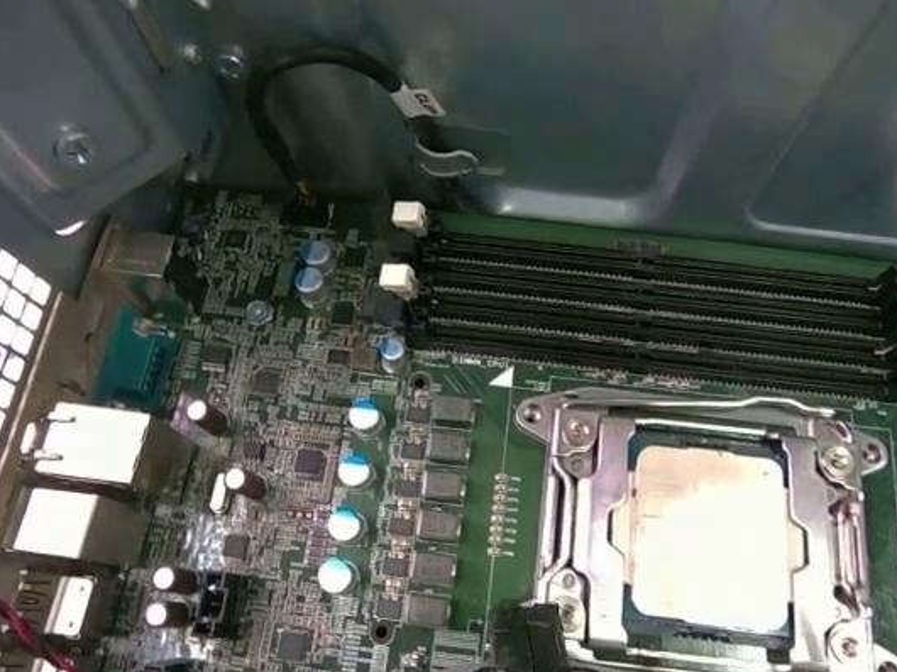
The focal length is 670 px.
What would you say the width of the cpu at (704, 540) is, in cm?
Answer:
4.7
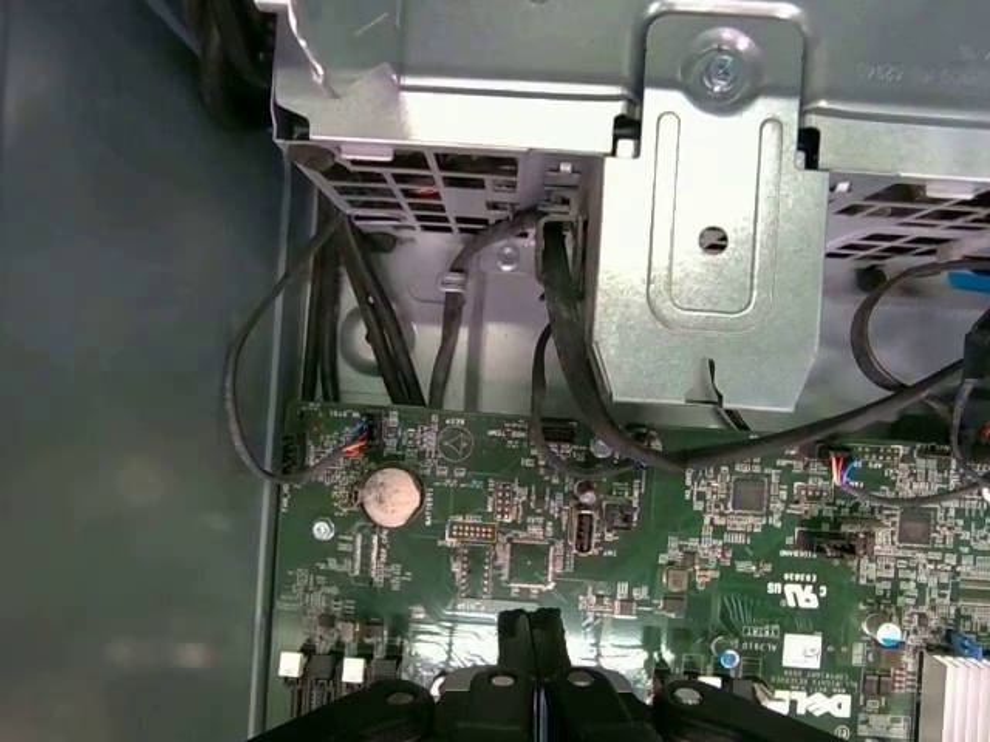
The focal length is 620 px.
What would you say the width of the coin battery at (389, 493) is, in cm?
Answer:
2.0
